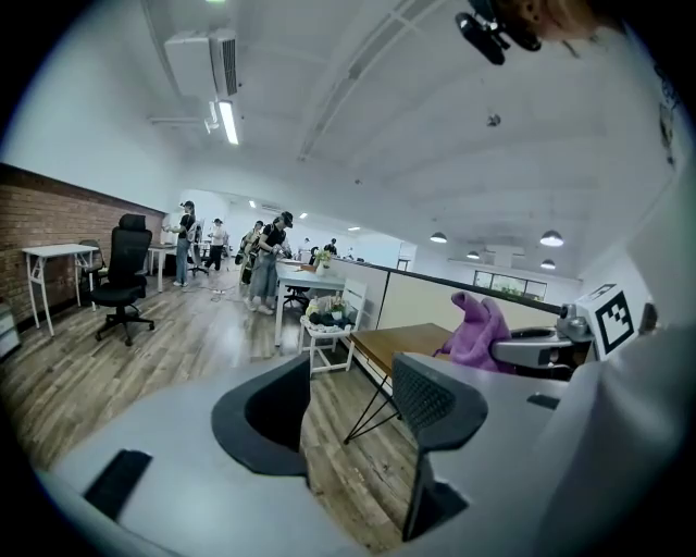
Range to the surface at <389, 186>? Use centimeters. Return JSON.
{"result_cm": 440.4}

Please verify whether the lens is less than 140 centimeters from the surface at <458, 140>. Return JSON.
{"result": false}

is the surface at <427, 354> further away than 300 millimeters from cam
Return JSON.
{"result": true}

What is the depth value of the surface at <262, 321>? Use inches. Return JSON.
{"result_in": 80.7}

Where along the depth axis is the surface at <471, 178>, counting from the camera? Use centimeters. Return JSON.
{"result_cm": 299.3}

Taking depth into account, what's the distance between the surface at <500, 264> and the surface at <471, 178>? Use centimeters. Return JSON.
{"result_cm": 351.2}

